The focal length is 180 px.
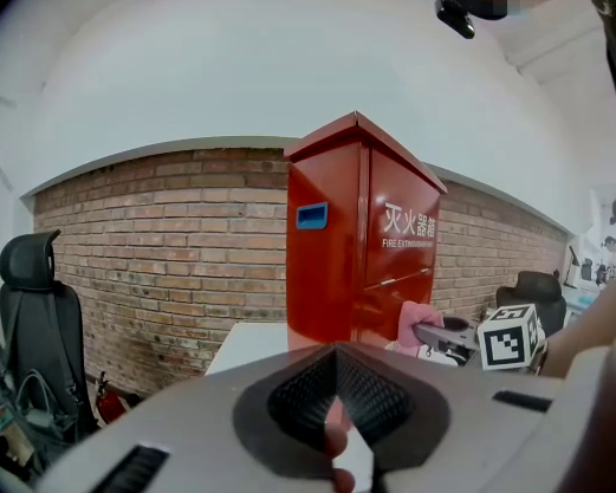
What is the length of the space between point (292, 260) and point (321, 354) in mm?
247

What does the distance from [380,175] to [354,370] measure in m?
0.232

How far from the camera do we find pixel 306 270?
296 mm

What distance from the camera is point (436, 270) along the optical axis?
29.50 inches

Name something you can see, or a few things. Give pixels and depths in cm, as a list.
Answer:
- brick wall (169, 247): 67.7 cm

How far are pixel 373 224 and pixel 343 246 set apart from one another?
5.0 cm

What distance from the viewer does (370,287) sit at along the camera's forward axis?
23.4cm

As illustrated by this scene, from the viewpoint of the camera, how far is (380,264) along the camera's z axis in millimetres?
242

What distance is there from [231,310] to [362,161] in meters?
0.740

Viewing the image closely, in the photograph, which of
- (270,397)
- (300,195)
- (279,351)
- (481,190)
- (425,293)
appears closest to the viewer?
(270,397)

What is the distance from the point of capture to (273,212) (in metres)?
0.689

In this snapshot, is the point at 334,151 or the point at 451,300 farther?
the point at 451,300

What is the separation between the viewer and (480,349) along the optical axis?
14.8 cm

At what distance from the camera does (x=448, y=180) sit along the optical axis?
2.265 ft

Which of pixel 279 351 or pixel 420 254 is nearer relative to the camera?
pixel 420 254

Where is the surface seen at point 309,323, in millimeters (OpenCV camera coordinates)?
(0, 134, 297)

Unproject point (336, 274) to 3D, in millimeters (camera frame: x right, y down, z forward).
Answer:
(38, 38, 237)

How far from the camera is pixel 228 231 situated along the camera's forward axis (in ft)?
2.252
